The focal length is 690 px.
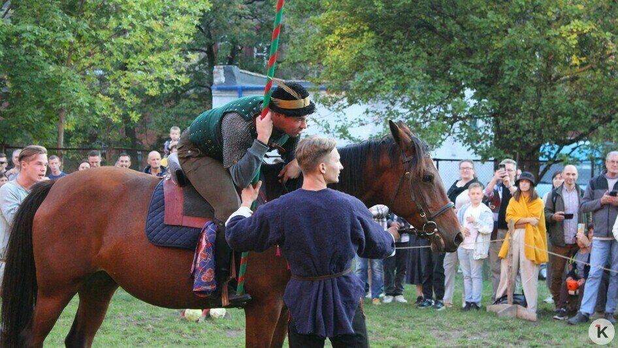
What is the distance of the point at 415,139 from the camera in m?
4.86

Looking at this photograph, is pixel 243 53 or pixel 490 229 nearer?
pixel 490 229

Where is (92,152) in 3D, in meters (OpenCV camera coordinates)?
(-3.60, -0.35, 11.48)

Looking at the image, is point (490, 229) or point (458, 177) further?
point (458, 177)

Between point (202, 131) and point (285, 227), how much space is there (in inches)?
55.1

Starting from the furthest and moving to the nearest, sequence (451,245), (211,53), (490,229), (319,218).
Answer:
(211,53) > (490,229) > (451,245) > (319,218)

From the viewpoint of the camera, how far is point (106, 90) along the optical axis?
20672 mm

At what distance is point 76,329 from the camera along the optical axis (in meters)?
5.56

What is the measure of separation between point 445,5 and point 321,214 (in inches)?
480

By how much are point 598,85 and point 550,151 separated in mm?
1842

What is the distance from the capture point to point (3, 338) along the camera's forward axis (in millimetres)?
5344

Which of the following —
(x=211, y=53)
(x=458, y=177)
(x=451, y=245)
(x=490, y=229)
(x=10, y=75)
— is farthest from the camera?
(x=211, y=53)

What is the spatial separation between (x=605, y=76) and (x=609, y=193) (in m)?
5.78

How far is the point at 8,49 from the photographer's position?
15312mm

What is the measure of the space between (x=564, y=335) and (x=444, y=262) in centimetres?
246

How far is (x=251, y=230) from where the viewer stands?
386 centimetres

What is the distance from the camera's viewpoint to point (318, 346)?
13.1ft

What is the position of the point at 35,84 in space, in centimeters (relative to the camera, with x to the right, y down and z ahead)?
(-623, -203, 1573)

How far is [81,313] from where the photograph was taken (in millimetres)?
5547

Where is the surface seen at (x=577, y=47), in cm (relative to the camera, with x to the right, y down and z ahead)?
(545, -257, 1402)

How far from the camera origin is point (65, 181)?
5.42m

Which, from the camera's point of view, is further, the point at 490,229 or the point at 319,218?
the point at 490,229

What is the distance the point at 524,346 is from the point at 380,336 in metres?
1.63
